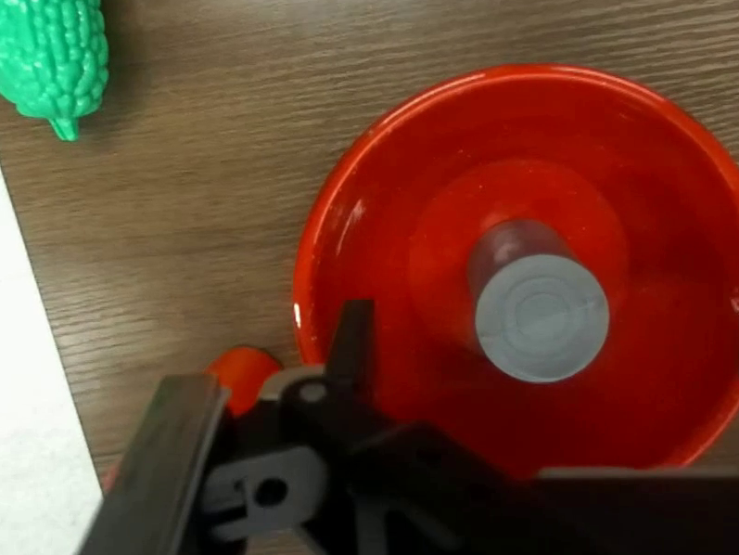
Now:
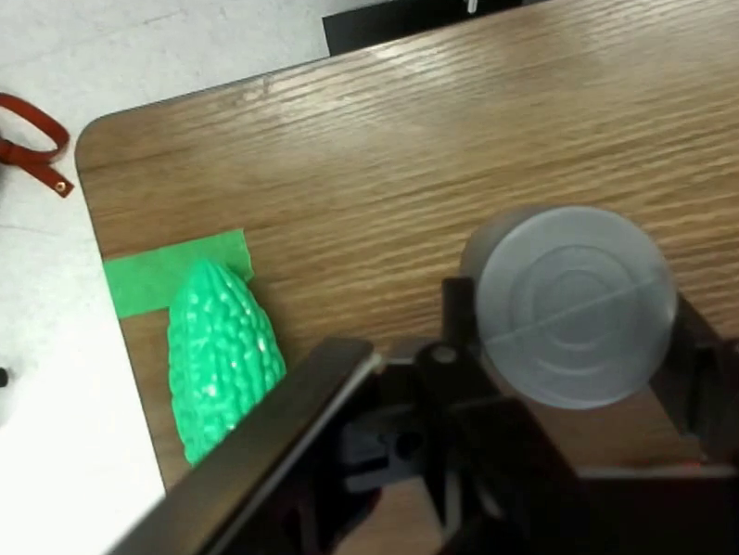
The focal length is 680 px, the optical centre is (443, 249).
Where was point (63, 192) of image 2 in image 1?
out of view
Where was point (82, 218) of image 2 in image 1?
hidden
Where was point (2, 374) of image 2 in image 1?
out of view
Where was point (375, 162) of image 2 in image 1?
out of view
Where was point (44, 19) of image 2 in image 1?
out of view
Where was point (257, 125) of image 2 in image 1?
out of view
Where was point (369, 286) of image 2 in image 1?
out of view
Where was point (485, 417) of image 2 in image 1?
on the gripper
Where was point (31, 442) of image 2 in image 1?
out of view
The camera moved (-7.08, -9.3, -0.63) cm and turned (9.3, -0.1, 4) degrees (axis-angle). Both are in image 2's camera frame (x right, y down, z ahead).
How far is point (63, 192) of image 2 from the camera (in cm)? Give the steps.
Match in image 1: out of view, so can't triangulate
Depth by eye ≈ 98.2 cm
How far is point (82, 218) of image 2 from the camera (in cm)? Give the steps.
Match in image 1: hidden, so can't triangulate
Depth by eye ≈ 99.8 cm
